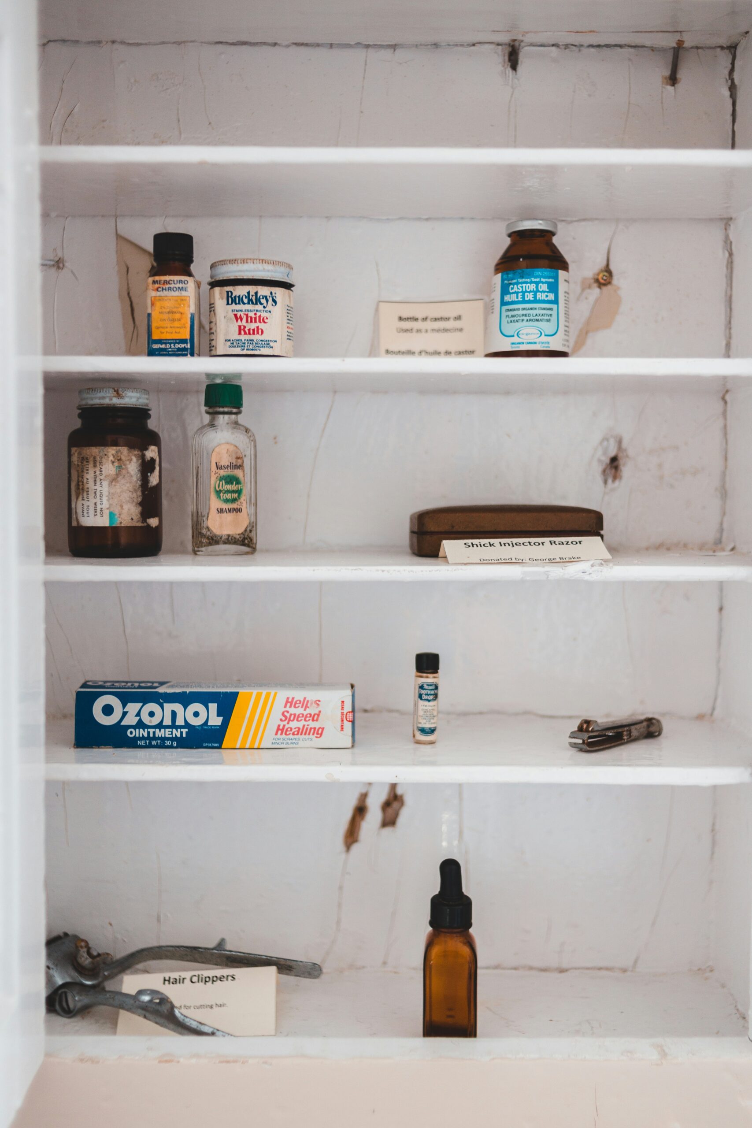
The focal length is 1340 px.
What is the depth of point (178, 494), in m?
0.781
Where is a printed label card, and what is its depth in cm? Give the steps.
Pixel: (524, 552)
Edges: (438, 554), (608, 552)
Apparent size = √((608 - 438)² + (554 - 552)²) = 170 px
True size ≈ 8.9 cm
Distance from the camera = focal length · true size / apparent size = 1340 · 8.9 / 170 = 70.2 cm
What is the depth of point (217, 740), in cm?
71.4
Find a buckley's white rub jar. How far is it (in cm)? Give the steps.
Pixel: (250, 308)
Edges: (250, 258), (250, 354)
Apparent size = 354 - 258 = 96 px
True size ≈ 4.9 cm
Distance from the camera = focal length · true size / apparent size = 1340 · 4.9 / 96 = 68.4 cm
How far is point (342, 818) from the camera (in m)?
0.792
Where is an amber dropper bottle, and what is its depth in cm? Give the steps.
Pixel: (450, 961)
Edges: (450, 857), (450, 1036)
Apparent size = 1036 - 857 = 179 px
True size ≈ 9.4 cm
Distance from the camera = focal length · true size / apparent size = 1340 · 9.4 / 179 = 70.4 cm
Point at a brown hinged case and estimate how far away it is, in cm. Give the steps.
Pixel: (498, 524)
Edges: (410, 528), (602, 517)
Apparent size = √((602 - 410)² + (528 - 517)²) = 192 px
True size ≈ 10.3 cm
Distance from the camera = focal length · true size / apparent size = 1340 · 10.3 / 192 = 71.9 cm
